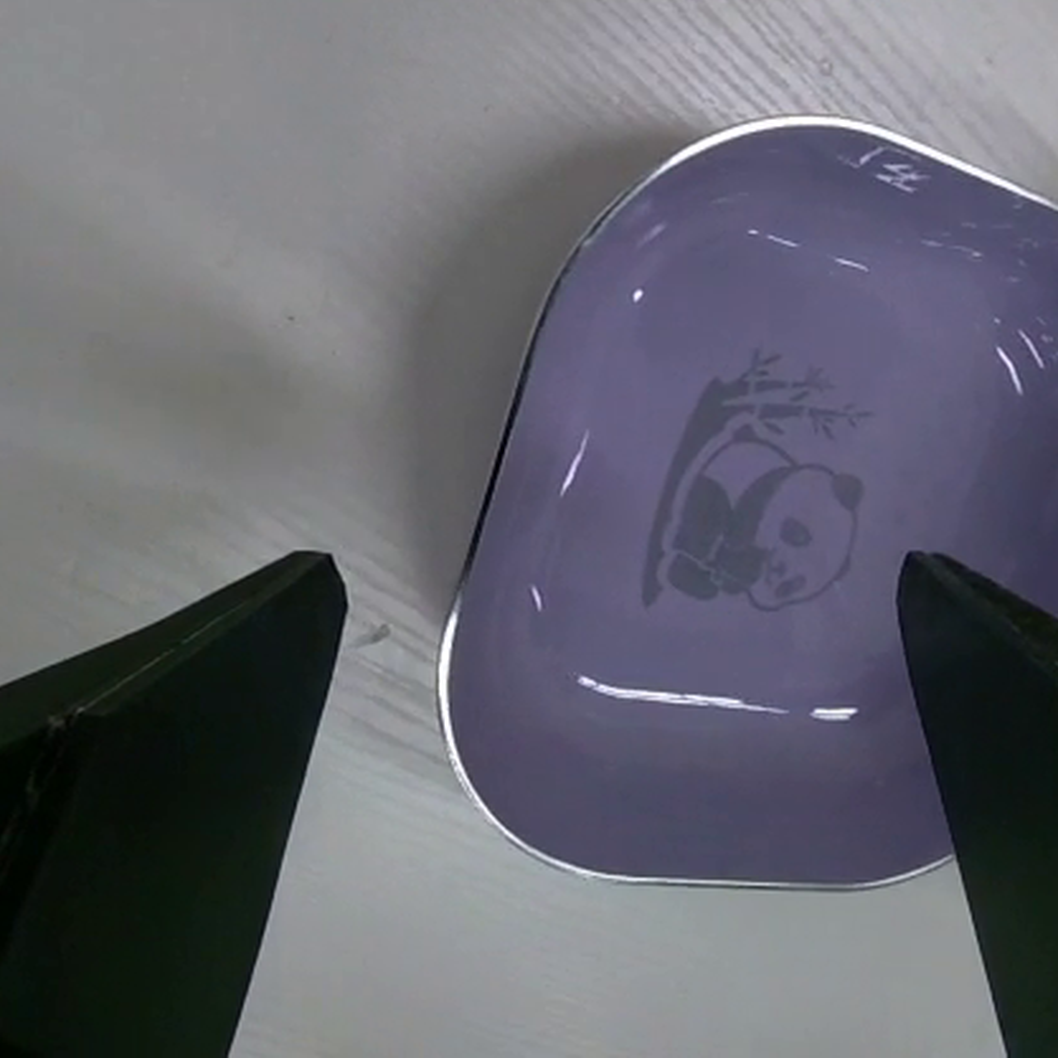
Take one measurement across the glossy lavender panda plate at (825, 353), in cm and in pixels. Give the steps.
Actual span ≈ 14.4 cm
Opposite edges: (652, 881), (964, 167)
Span in pixels = √((964 − 652)² + (881 − 167)²) = 779 px
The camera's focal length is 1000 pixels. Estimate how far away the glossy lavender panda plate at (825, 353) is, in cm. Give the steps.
Depth = focal length × actual span ÷ span in pixels = 1000 × 14.4 ÷ 779 = 18.5 cm
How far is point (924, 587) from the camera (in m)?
0.14
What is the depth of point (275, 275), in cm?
16.7
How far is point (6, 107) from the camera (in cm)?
14.7
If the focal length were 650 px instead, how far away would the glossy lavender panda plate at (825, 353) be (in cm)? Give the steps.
Depth = focal length × actual span ÷ span in pixels = 650 × 14.4 ÷ 779 = 12.0 cm
